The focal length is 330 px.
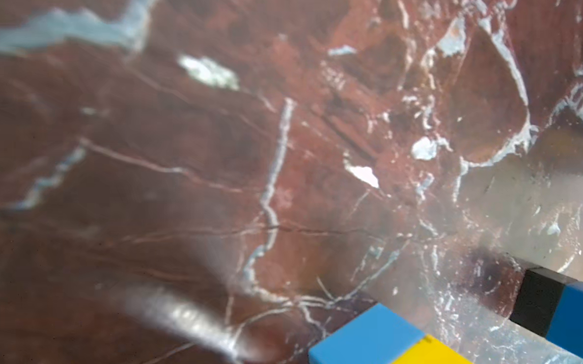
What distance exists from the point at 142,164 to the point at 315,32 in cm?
4.5

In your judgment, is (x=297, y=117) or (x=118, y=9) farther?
(x=297, y=117)

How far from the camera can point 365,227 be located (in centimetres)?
9.9

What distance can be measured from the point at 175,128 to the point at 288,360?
68mm

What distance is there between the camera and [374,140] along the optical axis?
0.094 metres

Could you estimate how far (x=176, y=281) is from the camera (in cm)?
6.8

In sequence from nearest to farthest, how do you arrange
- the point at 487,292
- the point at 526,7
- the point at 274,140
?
1. the point at 274,140
2. the point at 526,7
3. the point at 487,292

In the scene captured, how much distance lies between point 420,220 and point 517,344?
177 mm

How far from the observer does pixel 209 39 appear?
6.3cm

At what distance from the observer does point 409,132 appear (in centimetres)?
10.2

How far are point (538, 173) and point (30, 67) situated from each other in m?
0.202

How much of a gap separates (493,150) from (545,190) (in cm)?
7.5

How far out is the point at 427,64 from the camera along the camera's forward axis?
0.100 m

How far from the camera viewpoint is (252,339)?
0.083 m

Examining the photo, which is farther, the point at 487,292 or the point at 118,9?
the point at 487,292

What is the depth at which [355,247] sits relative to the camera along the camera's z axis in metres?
0.098

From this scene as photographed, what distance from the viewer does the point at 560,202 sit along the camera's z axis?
19.7 centimetres

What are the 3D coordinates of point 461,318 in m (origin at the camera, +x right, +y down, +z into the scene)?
(0.083, 0.063, 0.155)

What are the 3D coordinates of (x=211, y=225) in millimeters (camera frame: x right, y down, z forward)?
(-17, 9, 71)

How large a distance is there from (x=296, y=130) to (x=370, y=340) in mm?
64

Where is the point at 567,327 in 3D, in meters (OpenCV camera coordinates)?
(0.152, 0.075, 0.172)

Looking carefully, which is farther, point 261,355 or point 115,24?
point 261,355

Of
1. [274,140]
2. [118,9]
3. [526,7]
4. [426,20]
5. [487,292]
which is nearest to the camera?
[118,9]
